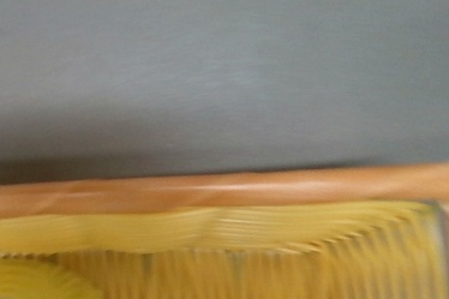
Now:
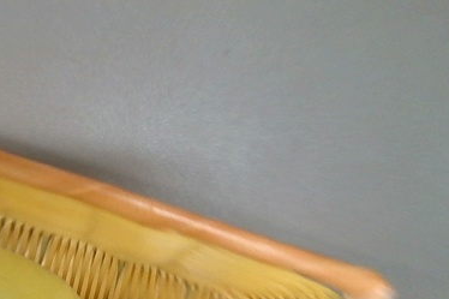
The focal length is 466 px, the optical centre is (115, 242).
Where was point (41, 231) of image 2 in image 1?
[41, 254]
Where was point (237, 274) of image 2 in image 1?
[286, 224]
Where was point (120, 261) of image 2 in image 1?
[143, 255]
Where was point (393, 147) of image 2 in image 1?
out of view
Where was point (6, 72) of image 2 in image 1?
out of view
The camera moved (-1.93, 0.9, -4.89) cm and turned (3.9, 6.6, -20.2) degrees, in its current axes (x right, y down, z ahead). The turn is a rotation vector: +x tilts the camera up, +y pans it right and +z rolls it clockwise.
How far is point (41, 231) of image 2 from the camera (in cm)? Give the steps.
Same point in image 1: (41, 254)
Lens distortion: small
Without the rotation = (41, 254) rotated by (-3.9, -6.6, 20.2) degrees = (-20, 249)
Parallax in x = -20 - 41 = -61 px
Pixels from centre = -20 - 115 = -135 px
Depth = (focal length * move right - pixels from centre * move ahead) / parallax = (466 * (-1.93) - (-135) * (-4.89)) / (-61) = (-899.38 - 660.15) / (-61) = -1559.53 / (-61) = 25.6 cm
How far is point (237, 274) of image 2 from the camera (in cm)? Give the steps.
Same point in image 1: (286, 224)
Lens distortion: small
Without the rotation = (286, 224) rotated by (-3.9, -6.6, 20.2) degrees = (219, 304)
Parallax in y = 304 - 274 = 30 px
Pixels from centre = 304 - 242 = 62 px
Depth = (focal length * move down - pixels from centre * move ahead) / parallax = (466 * 0.9 - 62 * (-4.89)) / 30 = (419.4 - (-303.18)) / 30 = 722.58 / 30 = 24.1 cm
